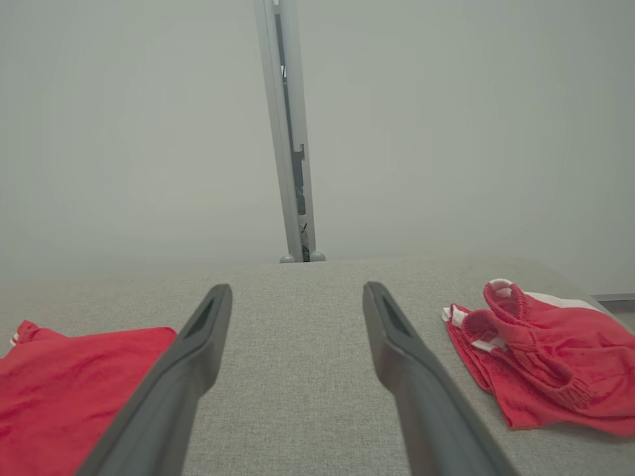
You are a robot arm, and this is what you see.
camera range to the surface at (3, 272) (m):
0.846
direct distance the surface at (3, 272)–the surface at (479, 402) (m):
1.183
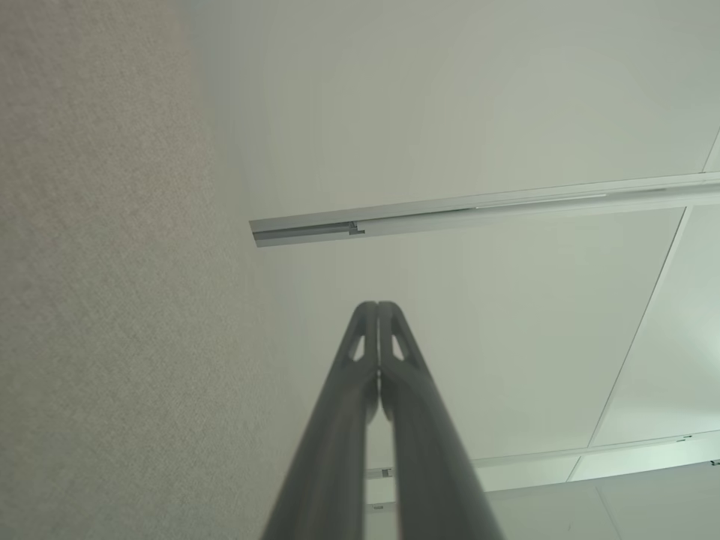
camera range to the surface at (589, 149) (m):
0.712
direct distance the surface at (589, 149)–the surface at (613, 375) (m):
0.751
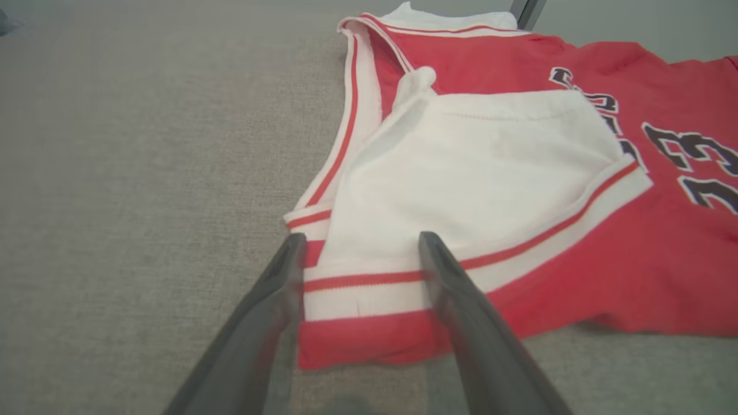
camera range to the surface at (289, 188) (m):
0.132
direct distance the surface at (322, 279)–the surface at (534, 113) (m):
0.140
